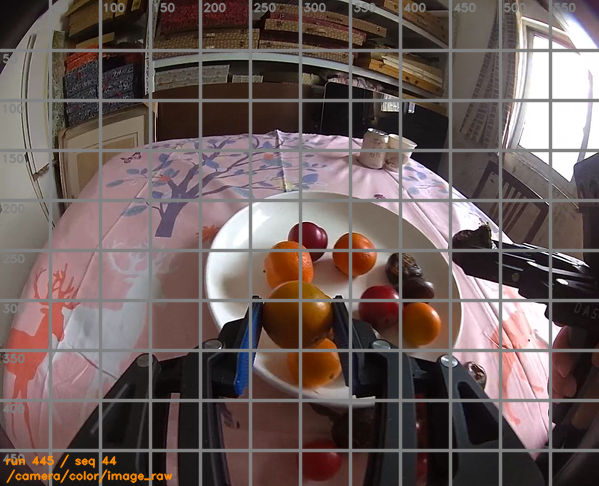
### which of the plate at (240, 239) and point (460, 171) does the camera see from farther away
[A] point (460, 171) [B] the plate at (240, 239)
[A] point (460, 171)

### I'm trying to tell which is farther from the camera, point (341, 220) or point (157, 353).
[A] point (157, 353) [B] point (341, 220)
[B] point (341, 220)

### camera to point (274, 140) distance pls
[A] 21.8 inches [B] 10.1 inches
[A] 21.8 inches

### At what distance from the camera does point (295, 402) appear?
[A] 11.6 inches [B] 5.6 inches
[B] 5.6 inches

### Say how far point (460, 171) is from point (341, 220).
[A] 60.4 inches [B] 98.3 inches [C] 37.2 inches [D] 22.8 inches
[A] 60.4 inches

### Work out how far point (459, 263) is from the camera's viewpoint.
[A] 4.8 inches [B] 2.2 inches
[A] 4.8 inches

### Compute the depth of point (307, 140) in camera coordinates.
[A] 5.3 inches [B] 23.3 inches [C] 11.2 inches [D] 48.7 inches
[B] 23.3 inches

